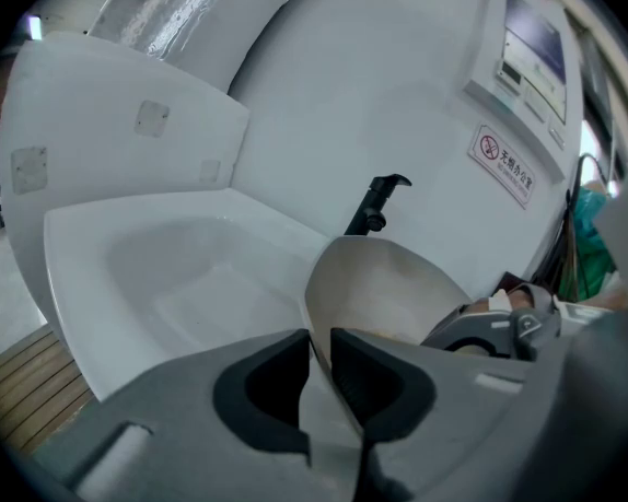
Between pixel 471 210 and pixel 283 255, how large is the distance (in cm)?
46.2

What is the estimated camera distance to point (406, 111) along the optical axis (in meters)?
0.286

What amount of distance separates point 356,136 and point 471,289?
52.5 centimetres

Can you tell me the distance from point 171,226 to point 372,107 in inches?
18.55

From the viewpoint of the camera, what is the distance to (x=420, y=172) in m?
0.323

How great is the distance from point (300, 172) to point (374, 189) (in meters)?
0.203

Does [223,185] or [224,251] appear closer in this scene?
[224,251]

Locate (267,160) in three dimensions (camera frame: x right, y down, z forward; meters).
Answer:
(-0.122, -0.236, 0.392)

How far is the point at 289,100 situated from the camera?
1.091ft

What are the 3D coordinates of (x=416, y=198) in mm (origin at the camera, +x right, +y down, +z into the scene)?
(242, -125, 343)

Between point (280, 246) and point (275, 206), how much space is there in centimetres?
17.9

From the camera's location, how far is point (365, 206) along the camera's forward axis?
282mm

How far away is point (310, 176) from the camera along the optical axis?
384mm

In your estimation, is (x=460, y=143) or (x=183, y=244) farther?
(x=460, y=143)

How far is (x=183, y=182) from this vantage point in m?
0.292

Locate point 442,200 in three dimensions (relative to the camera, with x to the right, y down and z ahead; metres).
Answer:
(0.310, -0.122, 0.328)

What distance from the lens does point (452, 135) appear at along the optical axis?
0.274 meters

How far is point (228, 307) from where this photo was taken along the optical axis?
0.251 metres

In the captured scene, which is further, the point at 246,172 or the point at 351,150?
the point at 246,172

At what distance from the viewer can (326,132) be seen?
344 millimetres

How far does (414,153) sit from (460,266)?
1.044ft
